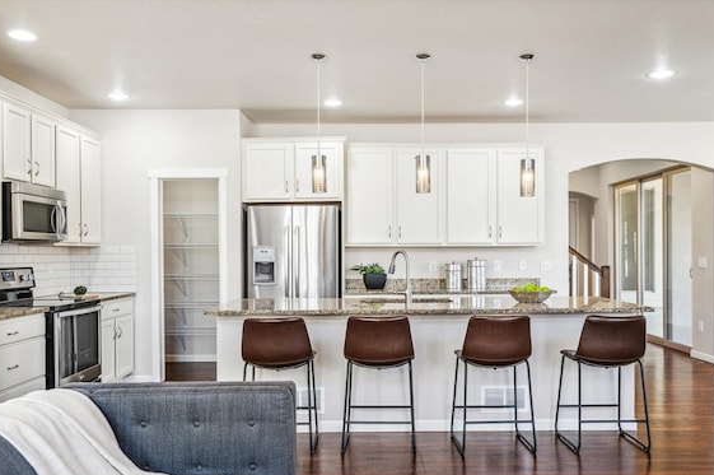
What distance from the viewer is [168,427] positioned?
2101mm

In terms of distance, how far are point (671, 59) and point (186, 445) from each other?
4.07 meters

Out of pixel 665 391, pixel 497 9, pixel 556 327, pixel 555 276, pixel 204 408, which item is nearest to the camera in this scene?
pixel 204 408

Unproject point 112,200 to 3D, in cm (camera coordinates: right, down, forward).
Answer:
(-244, -37, 543)

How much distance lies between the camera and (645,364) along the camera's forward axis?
6004 millimetres

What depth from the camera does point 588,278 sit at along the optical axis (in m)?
7.65

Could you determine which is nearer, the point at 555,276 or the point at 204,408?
the point at 204,408

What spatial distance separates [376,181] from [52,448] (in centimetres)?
430

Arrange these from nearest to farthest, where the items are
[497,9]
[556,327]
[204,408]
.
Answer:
[204,408] < [497,9] < [556,327]

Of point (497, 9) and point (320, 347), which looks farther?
point (320, 347)

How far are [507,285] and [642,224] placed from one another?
10.5 ft

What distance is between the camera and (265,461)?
2101 mm

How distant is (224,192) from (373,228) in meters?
1.57

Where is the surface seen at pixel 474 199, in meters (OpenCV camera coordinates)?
(1.25, -0.41, 5.66)

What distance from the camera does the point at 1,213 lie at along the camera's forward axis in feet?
12.8

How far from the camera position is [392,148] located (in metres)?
5.66

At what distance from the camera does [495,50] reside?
12.2 ft

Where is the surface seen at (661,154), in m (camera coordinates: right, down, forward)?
(3.43, -0.93, 5.90)

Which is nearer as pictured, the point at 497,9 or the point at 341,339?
the point at 497,9

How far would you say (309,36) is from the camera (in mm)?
3488

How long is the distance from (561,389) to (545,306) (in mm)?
666

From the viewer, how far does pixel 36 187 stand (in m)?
4.21

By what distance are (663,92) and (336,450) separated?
415 cm
